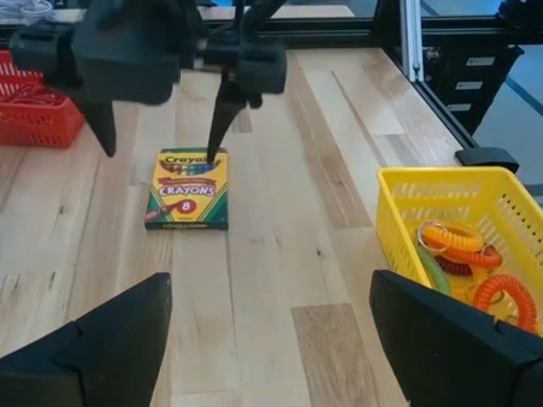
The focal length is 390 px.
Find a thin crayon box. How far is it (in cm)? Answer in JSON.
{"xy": [188, 187], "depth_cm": 36.5}
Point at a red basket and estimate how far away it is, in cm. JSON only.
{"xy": [15, 124], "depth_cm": 39.4}
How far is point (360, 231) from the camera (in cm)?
34.4
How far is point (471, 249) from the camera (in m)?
0.287
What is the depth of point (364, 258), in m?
0.324
